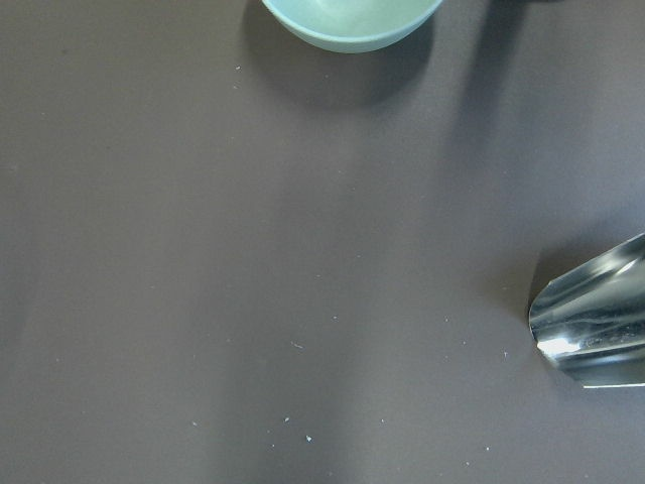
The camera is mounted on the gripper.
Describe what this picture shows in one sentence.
A dark grey surface dotted with small specks has part of a pale green bowl at the top and a shiny curved metal object at the right edge.
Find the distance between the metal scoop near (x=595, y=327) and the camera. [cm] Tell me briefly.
I'd estimate 29 centimeters.
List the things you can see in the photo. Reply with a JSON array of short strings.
["pale green bowl", "shiny curved metal object", "dark grey surface", "small light specks", "dark object at the top edge"]
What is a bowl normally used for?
A bowl is normally used to hold food or liquid.
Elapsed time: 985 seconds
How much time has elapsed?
985 seconds
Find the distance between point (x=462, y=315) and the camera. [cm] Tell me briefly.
I'd say 31 centimeters.
